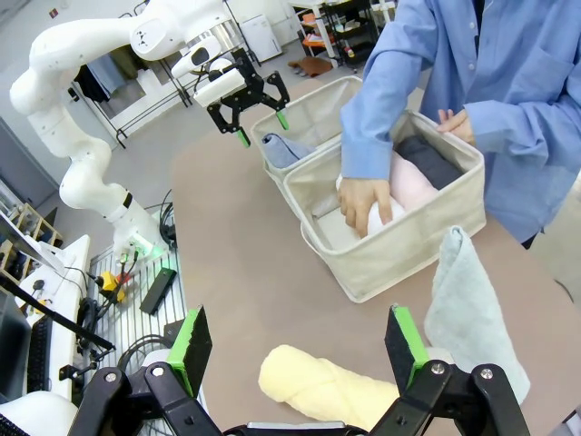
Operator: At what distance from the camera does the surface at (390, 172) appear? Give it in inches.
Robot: 21.5
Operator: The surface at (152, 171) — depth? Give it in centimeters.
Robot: 317.8
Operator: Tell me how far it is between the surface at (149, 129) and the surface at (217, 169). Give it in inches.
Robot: 147.2
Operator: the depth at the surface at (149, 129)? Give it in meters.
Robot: 4.056
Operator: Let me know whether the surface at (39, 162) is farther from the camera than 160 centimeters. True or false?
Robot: True
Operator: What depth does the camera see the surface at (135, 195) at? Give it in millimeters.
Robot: 2985
